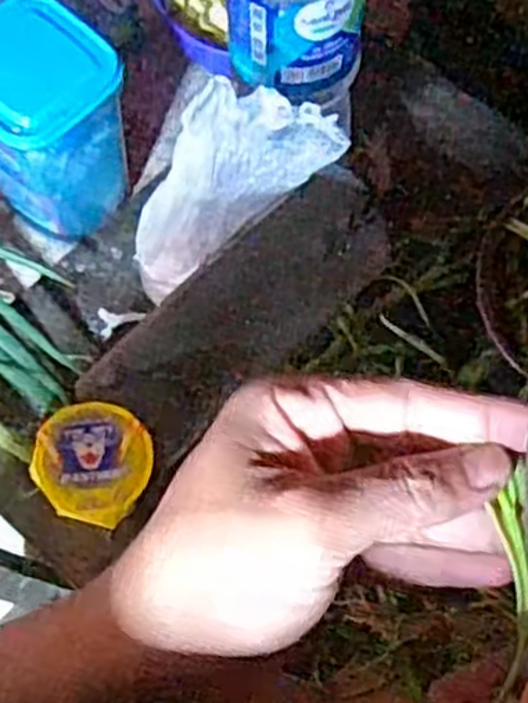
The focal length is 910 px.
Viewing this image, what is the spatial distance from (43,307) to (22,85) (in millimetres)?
161

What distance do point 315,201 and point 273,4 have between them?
128mm

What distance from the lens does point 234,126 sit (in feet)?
1.67

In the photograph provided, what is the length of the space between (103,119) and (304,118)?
0.625ft

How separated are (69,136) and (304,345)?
21.1 cm

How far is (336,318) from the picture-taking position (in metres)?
0.66

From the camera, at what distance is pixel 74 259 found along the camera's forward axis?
2.392ft

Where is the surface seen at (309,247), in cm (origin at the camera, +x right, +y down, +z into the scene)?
(3.2, -6.9, 63.0)

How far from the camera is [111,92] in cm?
62.8

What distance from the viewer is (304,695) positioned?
30.8 cm

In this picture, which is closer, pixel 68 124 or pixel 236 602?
pixel 236 602

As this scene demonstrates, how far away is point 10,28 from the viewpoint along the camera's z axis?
0.62 metres

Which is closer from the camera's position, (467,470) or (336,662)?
(467,470)

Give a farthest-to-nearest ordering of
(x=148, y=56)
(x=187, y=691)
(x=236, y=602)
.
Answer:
(x=148, y=56) > (x=187, y=691) > (x=236, y=602)

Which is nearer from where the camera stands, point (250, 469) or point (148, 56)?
point (250, 469)

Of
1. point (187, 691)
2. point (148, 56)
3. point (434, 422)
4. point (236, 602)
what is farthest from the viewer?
point (148, 56)

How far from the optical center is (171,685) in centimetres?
30.2

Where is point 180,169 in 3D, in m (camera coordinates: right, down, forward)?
(-0.048, -0.105, 0.554)

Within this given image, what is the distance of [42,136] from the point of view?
615mm

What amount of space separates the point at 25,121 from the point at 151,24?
193 mm

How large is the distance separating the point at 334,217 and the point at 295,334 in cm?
8.5

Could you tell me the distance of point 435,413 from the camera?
26.6 centimetres

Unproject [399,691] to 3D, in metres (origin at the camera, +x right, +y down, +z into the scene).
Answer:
(0.047, 0.118, 0.304)
